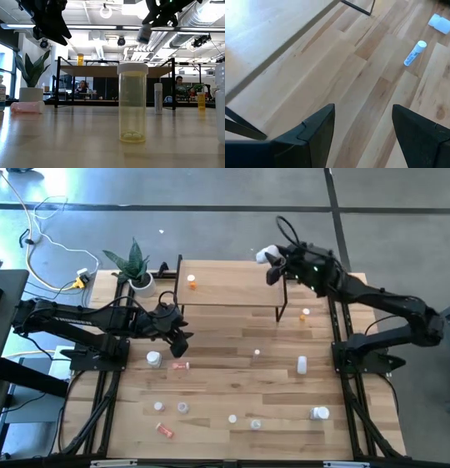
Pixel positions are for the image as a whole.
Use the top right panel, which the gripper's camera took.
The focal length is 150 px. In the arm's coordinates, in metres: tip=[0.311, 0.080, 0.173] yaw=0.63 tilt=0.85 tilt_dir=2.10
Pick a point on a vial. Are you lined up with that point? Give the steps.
Vial: at (414, 52)
Spot straight below the gripper: (346, 144)
Error right in the image: about 0.142 m
Error up in the image: about 0.184 m
Image right, in the arm's axes = (cos(yaw), sin(yaw)) = (cos(0.63), sin(0.63)) = (0.808, 0.589)
Image up, in the arm's axes = (-sin(yaw), cos(yaw)) = (-0.589, 0.808)
Move = error right * image right + error up * image up = 0.142 * (0.808, 0.589) + 0.184 * (-0.589, 0.808) = (0.006, 0.232) m
Target = tip + move = (0.311, 0.080) + (0.006, 0.232) = (0.317, 0.312) m
Distance to move = sqrt(0.006^2 + 0.232^2) = 0.232 m
Lined up (within 0.02 m)? 0.232 >= 0.02, so no
